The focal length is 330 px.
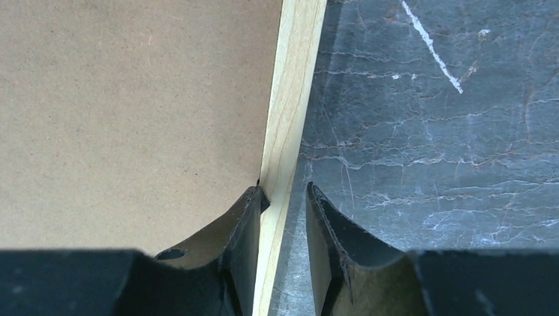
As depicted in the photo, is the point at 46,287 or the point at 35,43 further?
the point at 35,43

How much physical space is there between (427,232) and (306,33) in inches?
4.63

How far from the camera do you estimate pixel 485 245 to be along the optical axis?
0.545 feet

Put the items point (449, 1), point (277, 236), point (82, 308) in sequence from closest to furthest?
point (82, 308), point (449, 1), point (277, 236)

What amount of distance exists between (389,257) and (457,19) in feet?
0.327

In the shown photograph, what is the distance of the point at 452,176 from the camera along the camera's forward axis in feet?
0.493

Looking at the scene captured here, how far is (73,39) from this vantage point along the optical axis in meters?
0.140

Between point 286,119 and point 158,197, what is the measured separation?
8.4cm

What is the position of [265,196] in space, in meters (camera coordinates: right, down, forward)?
(-0.007, 0.019, 0.163)

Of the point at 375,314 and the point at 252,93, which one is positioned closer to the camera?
the point at 375,314

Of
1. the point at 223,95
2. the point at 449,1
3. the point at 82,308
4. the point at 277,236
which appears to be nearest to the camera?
the point at 82,308

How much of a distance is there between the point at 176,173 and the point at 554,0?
0.561 ft

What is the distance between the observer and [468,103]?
0.438 ft

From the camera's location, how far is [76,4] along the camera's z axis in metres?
0.133

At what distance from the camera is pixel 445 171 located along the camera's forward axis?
150 millimetres

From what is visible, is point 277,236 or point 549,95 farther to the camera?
point 277,236

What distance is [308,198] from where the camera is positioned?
13.0 cm

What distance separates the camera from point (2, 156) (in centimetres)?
17.4

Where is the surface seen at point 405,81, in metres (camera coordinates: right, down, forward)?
(0.053, -0.032, 0.133)

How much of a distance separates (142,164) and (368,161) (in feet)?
0.366

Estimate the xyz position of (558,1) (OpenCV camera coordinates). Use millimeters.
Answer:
(100, -56, 112)

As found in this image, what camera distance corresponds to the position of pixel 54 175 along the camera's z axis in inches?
6.90
